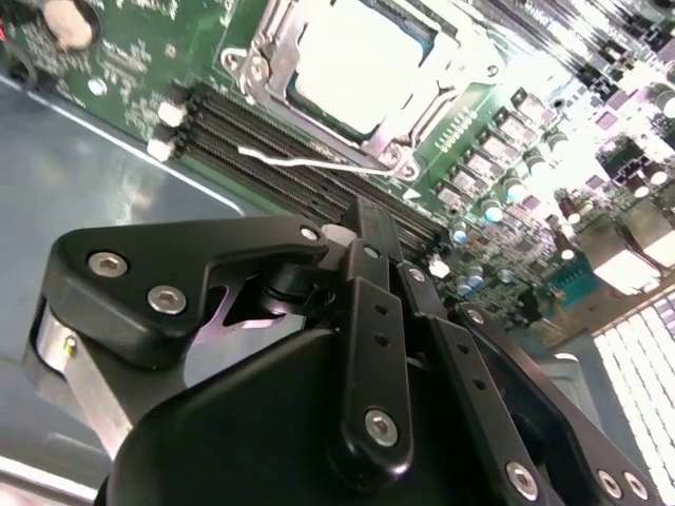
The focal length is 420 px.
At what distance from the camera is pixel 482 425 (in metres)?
0.071

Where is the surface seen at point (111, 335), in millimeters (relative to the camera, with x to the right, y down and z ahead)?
(-37, 14, 68)

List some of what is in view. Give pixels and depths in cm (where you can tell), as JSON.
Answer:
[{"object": "thin pale wire", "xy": [316, 162]}, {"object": "cpu", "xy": [353, 62], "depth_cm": 16.7}, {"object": "square metal-framed socket", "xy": [417, 116], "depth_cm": 17.9}]

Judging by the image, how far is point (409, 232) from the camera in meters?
0.219

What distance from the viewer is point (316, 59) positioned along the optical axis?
0.552 feet

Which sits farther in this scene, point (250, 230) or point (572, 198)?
point (572, 198)

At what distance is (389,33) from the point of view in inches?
6.25

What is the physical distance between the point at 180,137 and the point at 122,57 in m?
0.042

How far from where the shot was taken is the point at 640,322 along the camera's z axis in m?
0.186

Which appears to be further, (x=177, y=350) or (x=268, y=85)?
(x=268, y=85)

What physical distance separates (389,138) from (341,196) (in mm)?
42

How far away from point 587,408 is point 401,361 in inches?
5.95

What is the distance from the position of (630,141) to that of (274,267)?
16.8 cm

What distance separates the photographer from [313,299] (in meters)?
0.111

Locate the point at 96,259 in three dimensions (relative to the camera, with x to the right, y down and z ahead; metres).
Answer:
(-0.041, 0.002, 0.072)

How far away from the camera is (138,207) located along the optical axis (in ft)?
0.622

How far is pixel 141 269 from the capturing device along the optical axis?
74 mm

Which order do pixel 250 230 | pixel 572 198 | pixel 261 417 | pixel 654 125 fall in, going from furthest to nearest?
1. pixel 572 198
2. pixel 654 125
3. pixel 250 230
4. pixel 261 417
